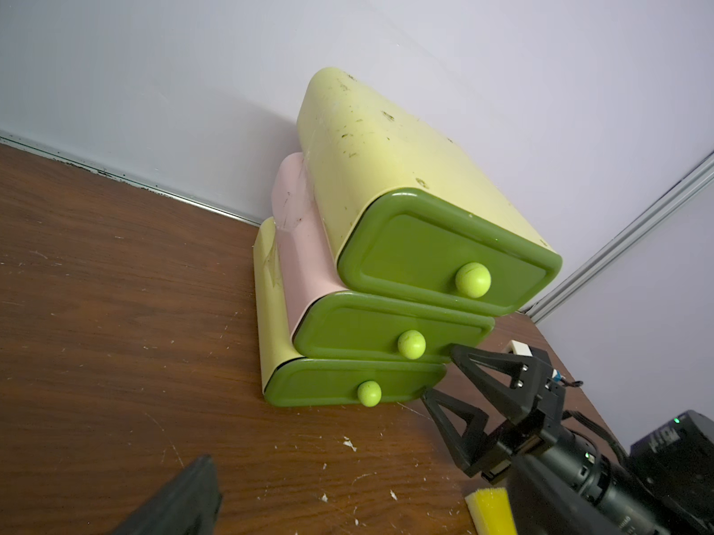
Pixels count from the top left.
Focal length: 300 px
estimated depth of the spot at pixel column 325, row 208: 21.9 cm
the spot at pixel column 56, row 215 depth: 31.1 cm
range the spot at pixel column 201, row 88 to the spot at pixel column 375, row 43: 21.1 cm
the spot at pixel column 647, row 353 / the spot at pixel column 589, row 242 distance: 24.0 cm
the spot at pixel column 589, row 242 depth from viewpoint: 67.1 cm
